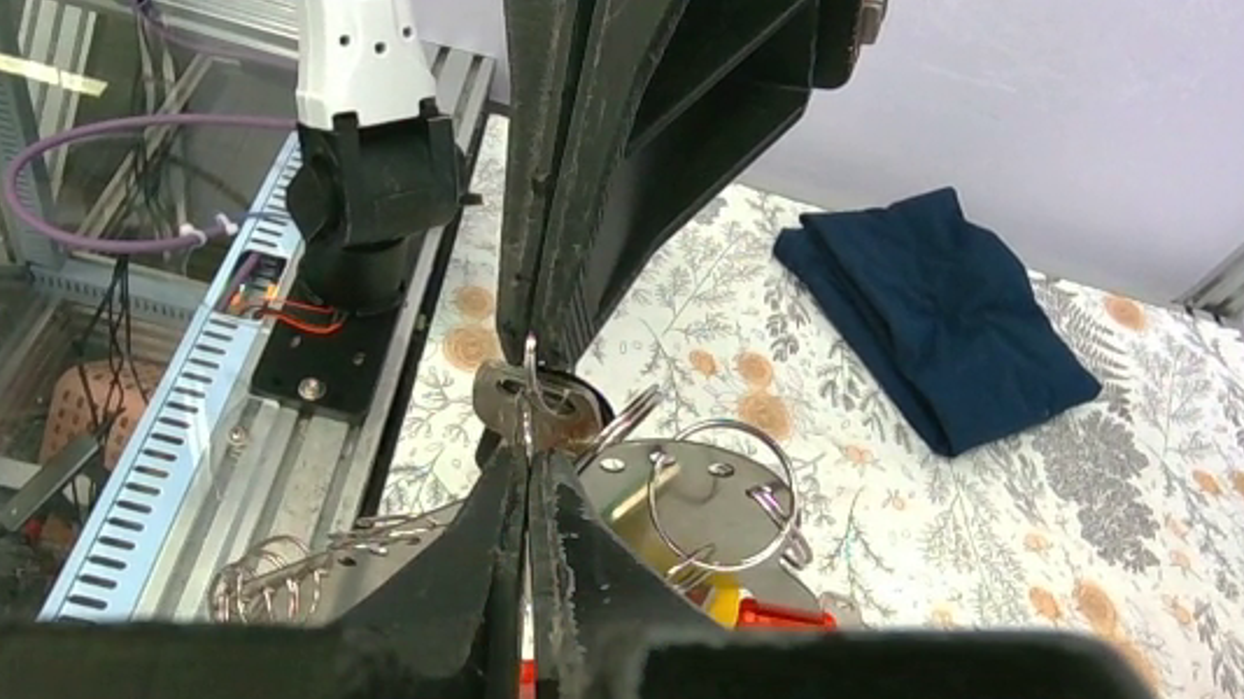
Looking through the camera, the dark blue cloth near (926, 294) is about 68.8 centimeters away.
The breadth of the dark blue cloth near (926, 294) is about 20.9 centimeters.
